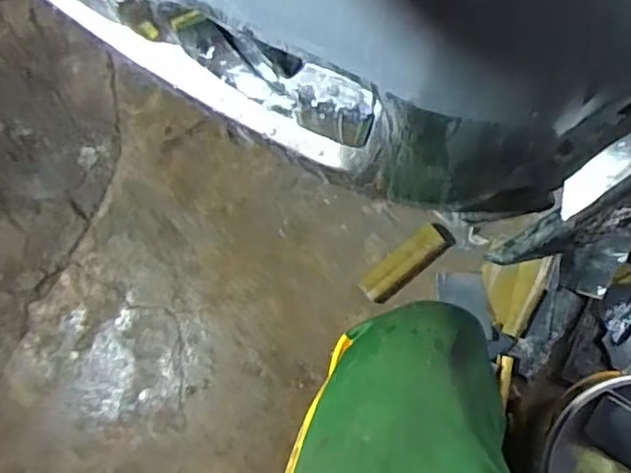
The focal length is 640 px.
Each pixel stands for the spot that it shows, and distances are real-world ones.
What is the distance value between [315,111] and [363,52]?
88mm

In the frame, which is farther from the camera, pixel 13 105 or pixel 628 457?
pixel 13 105

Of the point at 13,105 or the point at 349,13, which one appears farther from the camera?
the point at 13,105

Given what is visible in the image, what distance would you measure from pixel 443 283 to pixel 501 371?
0.158 metres

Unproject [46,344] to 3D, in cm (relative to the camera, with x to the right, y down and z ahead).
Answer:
(-41.2, 17.2, 107.3)

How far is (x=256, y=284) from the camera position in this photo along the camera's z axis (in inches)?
40.47

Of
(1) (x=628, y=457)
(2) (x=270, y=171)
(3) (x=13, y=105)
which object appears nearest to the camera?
(1) (x=628, y=457)

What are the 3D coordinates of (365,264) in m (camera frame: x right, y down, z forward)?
(0.079, 0.044, 0.990)

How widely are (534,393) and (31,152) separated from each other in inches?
36.55

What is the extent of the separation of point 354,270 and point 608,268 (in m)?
0.384

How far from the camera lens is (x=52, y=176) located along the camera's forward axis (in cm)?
114.9

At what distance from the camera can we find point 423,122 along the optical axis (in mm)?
323

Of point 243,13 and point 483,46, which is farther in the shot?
point 243,13

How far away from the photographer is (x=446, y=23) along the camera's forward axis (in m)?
0.252

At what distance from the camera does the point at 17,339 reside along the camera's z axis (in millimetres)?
1104

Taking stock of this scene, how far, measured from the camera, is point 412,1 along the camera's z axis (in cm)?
25.3

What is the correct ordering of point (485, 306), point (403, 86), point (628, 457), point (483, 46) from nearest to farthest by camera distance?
1. point (483, 46)
2. point (403, 86)
3. point (628, 457)
4. point (485, 306)

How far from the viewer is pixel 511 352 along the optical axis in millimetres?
914

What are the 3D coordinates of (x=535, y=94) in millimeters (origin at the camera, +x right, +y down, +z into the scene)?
(102, -66, 288)

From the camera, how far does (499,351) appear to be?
91.8 cm

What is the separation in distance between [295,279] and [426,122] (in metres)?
0.710

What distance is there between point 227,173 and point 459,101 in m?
0.800

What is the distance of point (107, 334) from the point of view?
41.75 inches
